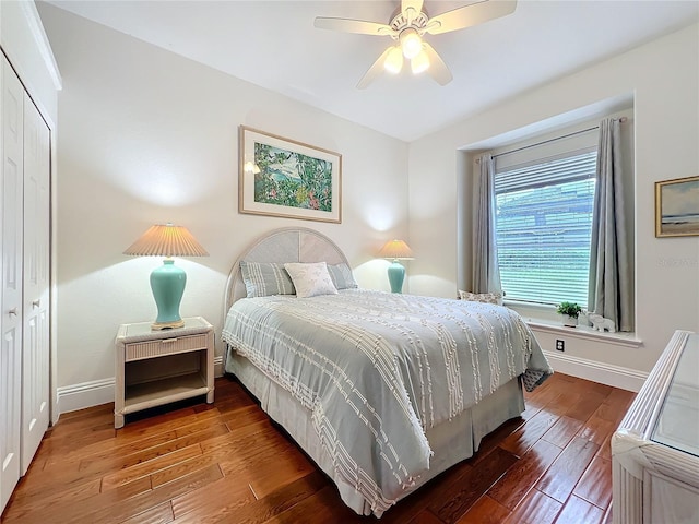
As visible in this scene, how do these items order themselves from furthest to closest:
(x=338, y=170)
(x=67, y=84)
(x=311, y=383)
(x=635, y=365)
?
(x=338, y=170), (x=635, y=365), (x=67, y=84), (x=311, y=383)

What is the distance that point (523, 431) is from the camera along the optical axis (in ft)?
5.98

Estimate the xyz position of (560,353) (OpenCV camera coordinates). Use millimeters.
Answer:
(2084, 899, 2830)

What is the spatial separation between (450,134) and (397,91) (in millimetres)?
1162

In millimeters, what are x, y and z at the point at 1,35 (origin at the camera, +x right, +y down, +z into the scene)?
(-1419, -925, 1171)

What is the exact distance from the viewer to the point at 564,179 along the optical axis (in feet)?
10.2

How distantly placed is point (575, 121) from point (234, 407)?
13.7 feet

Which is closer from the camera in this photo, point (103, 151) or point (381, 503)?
point (381, 503)

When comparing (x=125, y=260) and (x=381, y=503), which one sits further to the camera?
(x=125, y=260)

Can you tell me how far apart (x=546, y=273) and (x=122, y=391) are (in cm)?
403

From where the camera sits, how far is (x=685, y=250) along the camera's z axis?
2.19 meters

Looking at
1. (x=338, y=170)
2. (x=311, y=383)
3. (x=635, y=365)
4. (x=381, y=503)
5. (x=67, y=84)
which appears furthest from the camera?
(x=338, y=170)

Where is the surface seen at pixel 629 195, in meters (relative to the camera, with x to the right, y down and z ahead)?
(2.59, -0.61, 2.66)

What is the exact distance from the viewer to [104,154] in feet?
7.08

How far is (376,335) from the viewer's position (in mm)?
1292

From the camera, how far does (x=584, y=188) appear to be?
297cm

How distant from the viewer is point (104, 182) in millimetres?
2158

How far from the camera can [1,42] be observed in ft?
3.87

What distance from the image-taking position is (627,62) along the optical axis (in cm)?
242

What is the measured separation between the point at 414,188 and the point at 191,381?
362 centimetres

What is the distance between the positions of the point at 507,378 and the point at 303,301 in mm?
1462

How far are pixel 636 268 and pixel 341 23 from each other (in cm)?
298

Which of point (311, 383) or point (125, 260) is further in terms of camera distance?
point (125, 260)
